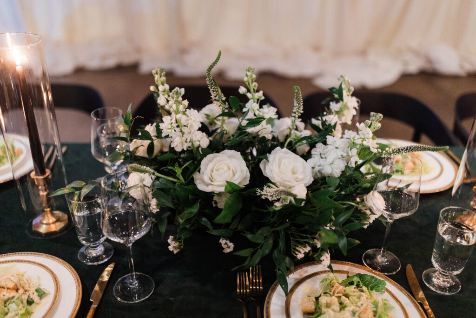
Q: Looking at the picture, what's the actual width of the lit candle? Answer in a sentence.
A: A grasp on the lit candle requires a jaw opening of about 1.9 cm.
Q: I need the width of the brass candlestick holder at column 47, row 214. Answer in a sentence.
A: A gripper closing on the brass candlestick holder at column 47, row 214 needs an opening of about 5.9 cm.
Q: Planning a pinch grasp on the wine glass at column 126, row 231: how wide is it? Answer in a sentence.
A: Edge to edge, the wine glass at column 126, row 231 spans 7.3 cm.
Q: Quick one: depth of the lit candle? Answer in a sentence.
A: The lit candle is at a depth of 116.3 cm.
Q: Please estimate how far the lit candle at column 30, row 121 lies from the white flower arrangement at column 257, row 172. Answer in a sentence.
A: The lit candle at column 30, row 121 and the white flower arrangement at column 257, row 172 are 41.2 cm apart.
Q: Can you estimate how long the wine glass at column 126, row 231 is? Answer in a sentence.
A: The estimated length of the wine glass at column 126, row 231 is 21.1 cm.
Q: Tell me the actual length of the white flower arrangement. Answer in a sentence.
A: At its longest, the white flower arrangement measures roughly 54.2 cm.
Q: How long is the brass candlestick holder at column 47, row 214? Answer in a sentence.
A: At its longest, the brass candlestick holder at column 47, row 214 measures roughly 10.9 cm.
